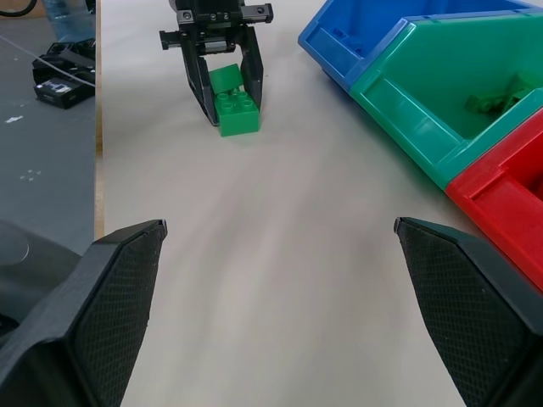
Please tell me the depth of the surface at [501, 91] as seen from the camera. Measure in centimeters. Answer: Its depth is about 28.5 centimeters.
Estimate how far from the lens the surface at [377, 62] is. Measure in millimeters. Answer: Around 248 millimeters.
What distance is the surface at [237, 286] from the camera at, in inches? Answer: Looks like 6.9 inches.
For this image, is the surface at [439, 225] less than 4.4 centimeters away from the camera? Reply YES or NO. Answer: NO
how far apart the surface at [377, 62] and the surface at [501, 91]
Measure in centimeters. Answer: Close to 12.5 centimeters.
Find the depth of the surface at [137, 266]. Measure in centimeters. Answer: The depth is 7.9 centimeters.
